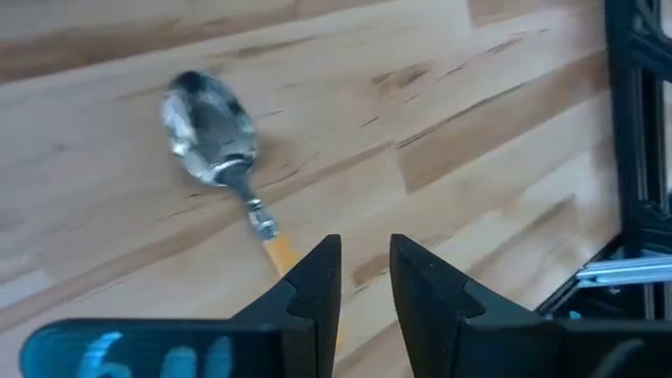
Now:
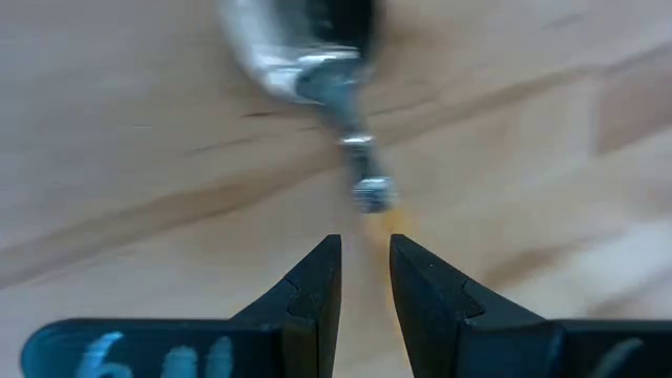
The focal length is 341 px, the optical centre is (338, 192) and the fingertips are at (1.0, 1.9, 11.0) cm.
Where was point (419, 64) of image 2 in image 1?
[283, 157]
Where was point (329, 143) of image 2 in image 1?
[237, 204]
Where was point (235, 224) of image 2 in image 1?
[186, 259]
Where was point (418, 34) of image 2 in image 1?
[280, 143]
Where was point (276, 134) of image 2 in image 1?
[206, 204]
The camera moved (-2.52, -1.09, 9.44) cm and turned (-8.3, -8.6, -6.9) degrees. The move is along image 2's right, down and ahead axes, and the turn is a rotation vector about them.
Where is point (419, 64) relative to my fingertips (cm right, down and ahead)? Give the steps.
Match in image 1: (283, 157)
Lens distortion: small
Corrected for the turn = (283, 157) rotated by (8.3, 8.6, 6.9) degrees = (342, 103)
Shift in x = 342 − 419 = -77 px
Pixels from centre = 342 − 338 = 4 px
Depth = (focal length × move right − pixels from centre × move ahead) ÷ shift = (341 × (-2.52) − 4 × 9.44) ÷ (-77) = (-859.32 − 37.76) ÷ (-77) = -897.08 ÷ (-77) = 11.7 cm
Right of the camera = (x − centre x) × depth ÷ focal length = (419 − 338) × 11.7 ÷ 341 = 2.8 cm
Down from the camera = (y − centre y) × depth ÷ focal length = (64 − 192) × 11.7 ÷ 341 = -4.4 cm
Offset = (right, down, depth) − fingertips = (2.8, -4.4, 11.7) − (1.0, 1.9, 11.0) = (1.8, -6.3, 0.7) cm
Would closing now pinch that exact spot? no
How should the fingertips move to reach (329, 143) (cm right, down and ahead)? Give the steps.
Match in image 1: (237, 204)
Lens distortion: small
Corrected for the turn = (237, 204) rotated by (8.3, 8.6, 6.9) degrees = (292, 146)
Shift in x = 292 − 329 = -37 px
Pixels from centre = 292 − 338 = -46 px
Depth = (focal length × move right − pixels from centre × move ahead) ÷ shift = (341 × (-2.52) − (-46) × 9.44) ÷ (-37) = (-859.32 − (-434.24)) ÷ (-37) = -425.08 ÷ (-37) = 11.5 cm
Right of the camera = (x − centre x) × depth ÷ focal length = (329 − 338) × 11.5 ÷ 341 = -0.3 cm
Down from the camera = (y − centre y) × depth ÷ focal length = (143 − 192) × 11.5 ÷ 341 = -1.7 cm
Offset = (right, down, depth) − fingertips = (-0.3, -1.7, 11.5) − (1.0, 1.9, 11.0) = (-1.3, -3.6, 0.5) cm
Would closing now pinch that exact spot? no
